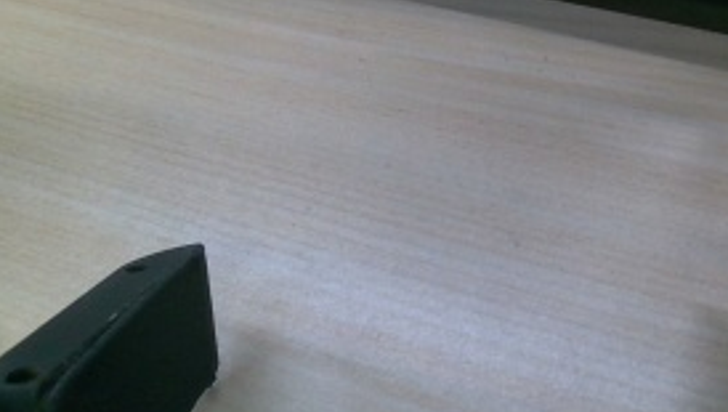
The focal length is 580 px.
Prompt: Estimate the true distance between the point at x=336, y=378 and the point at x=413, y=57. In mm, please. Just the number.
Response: 75

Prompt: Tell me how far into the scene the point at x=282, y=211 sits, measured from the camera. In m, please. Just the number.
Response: 0.118

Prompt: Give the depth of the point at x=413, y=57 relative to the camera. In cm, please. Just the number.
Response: 13.5

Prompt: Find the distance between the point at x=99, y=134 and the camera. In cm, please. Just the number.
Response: 13.4

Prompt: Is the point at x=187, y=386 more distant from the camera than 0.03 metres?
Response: yes

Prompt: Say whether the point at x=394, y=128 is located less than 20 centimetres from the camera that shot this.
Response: yes

